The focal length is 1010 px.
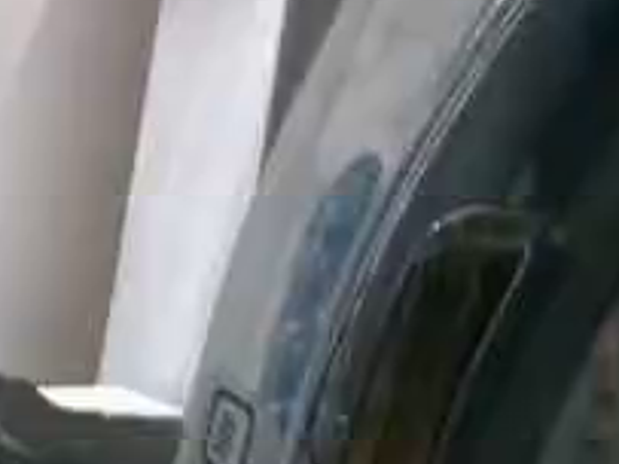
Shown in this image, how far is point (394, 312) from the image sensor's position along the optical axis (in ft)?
0.802

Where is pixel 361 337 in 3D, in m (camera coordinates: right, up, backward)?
(0.012, -0.026, -0.246)

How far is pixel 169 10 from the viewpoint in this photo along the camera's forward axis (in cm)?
212.3

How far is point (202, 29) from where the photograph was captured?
198.7 cm

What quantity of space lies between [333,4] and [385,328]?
13.8 centimetres

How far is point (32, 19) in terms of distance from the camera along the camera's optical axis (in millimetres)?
1394

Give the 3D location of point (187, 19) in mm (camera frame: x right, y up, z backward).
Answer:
(-249, 419, -2053)

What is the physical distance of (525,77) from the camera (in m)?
0.232

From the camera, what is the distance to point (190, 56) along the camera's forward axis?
6.620 ft

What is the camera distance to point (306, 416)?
0.250 metres

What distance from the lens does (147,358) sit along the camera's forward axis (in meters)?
1.972

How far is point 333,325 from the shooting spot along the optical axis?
0.248 meters

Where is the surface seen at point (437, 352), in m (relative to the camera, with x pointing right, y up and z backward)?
(0.030, -0.029, -0.247)

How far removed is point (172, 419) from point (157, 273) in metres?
0.422
